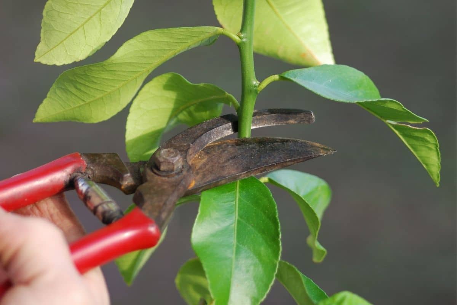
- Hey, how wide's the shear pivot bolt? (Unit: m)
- For the shear pivot bolt, the width is 0.014 metres.
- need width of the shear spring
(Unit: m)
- To fit around the shear spring, the fingers should spread 0.011 metres.
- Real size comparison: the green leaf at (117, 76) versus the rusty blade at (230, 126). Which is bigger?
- For the green leaf at (117, 76) versus the rusty blade at (230, 126), the larger object is the green leaf.
